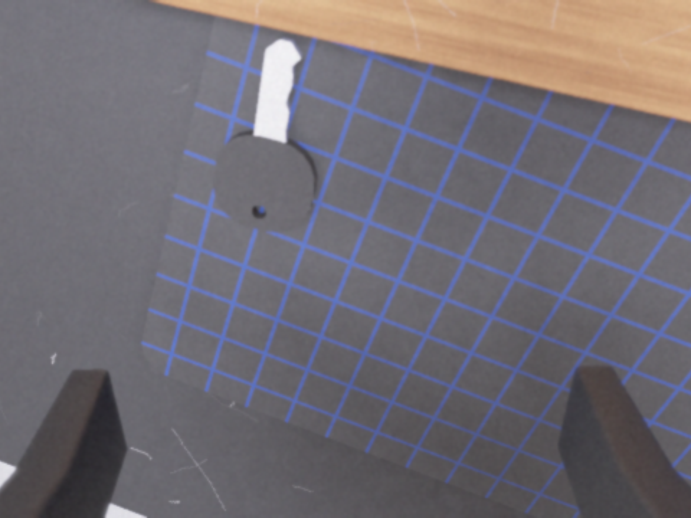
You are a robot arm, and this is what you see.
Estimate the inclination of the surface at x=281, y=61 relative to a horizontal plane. 0°
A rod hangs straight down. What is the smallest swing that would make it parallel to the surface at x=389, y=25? 90°
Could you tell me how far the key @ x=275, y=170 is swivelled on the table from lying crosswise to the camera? 79°
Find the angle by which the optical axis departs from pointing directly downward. 32°
